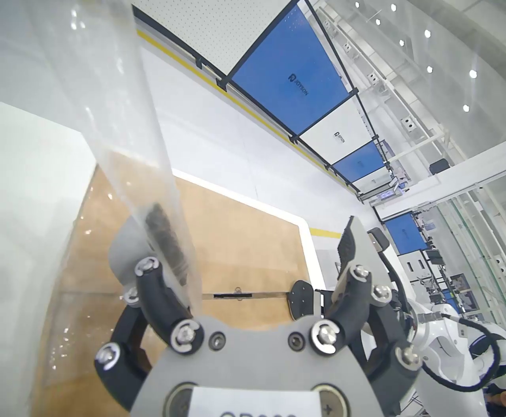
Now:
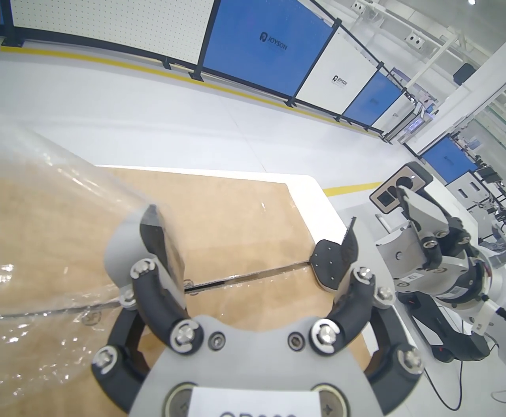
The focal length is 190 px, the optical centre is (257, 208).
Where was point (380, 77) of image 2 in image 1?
[371, 146]
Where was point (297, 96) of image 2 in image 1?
[301, 136]
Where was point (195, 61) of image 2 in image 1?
[226, 72]
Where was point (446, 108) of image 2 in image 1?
[416, 189]
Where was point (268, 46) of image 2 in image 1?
[292, 87]
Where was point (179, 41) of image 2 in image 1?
[219, 50]
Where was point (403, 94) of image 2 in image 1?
[385, 167]
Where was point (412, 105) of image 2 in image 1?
[389, 177]
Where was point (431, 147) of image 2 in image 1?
[394, 218]
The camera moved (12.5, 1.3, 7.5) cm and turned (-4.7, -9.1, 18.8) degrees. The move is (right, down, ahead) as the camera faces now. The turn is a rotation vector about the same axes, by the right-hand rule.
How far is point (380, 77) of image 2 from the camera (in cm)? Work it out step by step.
In image 1: (371, 146)
Lens distortion: too large to triangulate
Depth by eye ~ 321.1 cm
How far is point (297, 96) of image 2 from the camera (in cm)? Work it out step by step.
In image 1: (301, 136)
Lens distortion: small
With the camera's turn undone = (301, 136) rotated by (4.7, 9.1, -18.8) degrees = (305, 98)
Shift in x = 305 - 297 = 8 px, too small to triangulate
Depth by eye ~ 289.8 cm
